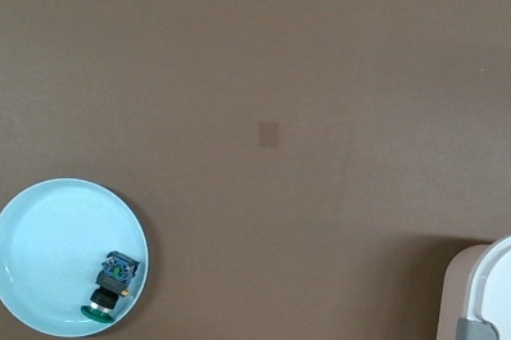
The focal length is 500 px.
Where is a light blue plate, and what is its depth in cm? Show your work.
Location: (55, 231)
Edge pixels: (32, 327), (103, 187)
Apparent size = √((103 - 32)² + (327 - 187)²) = 157 px
Actual size ≈ 18.4 cm
Distance = focal length · actual size / apparent size = 500 · 18.4 / 157 = 58.6 cm
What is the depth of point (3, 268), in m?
0.582
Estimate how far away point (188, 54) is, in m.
0.580
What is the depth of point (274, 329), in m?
0.601
